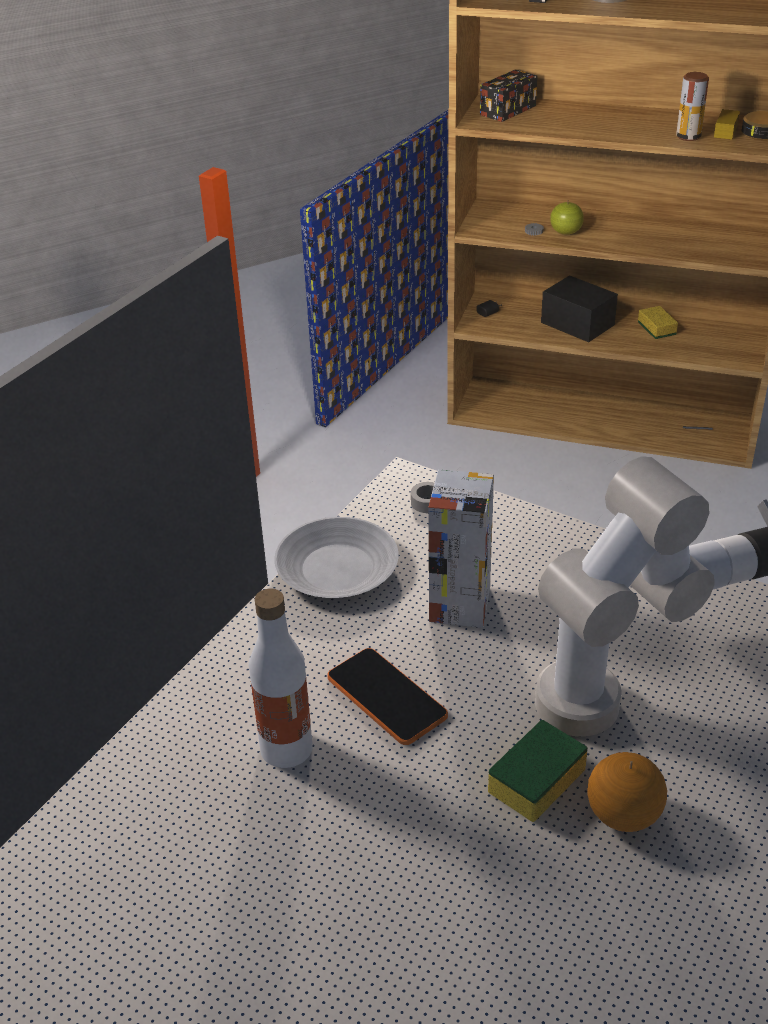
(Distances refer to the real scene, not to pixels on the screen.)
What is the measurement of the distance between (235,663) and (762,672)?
0.637 m

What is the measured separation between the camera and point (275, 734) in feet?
4.469

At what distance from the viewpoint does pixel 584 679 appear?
4.548 feet

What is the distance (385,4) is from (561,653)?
2.894 m

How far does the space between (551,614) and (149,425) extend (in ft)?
2.098

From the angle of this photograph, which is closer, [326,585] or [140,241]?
[326,585]

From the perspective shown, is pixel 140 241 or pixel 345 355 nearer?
pixel 345 355

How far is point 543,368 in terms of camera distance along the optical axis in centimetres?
335.3

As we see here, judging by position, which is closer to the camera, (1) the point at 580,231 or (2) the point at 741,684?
(2) the point at 741,684

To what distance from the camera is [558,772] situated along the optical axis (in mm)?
1333

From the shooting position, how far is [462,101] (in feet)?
9.183

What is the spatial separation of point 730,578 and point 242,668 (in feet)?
1.949

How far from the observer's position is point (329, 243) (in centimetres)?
301.1

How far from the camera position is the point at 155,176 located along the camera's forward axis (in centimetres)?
368.0

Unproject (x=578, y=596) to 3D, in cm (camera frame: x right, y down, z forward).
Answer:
(20.5, 8.9, 131.1)

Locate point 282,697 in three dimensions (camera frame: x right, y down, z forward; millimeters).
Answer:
(-108, 198, 1325)

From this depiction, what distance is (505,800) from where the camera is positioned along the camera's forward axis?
1343 millimetres
